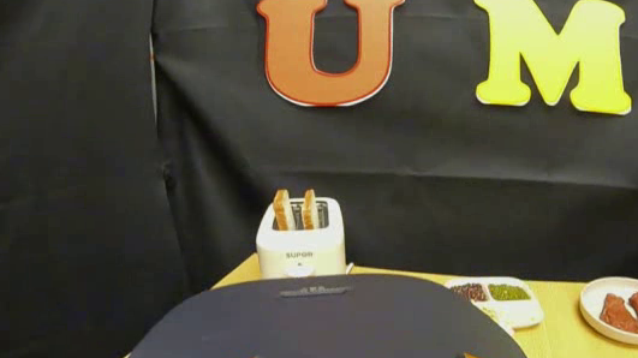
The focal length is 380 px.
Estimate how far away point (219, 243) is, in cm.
97.1
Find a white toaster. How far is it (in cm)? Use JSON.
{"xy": [300, 236], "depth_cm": 56.9}
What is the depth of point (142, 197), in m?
0.838
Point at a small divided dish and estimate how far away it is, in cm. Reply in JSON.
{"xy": [498, 298], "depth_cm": 62.7}
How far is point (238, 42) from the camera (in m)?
0.803
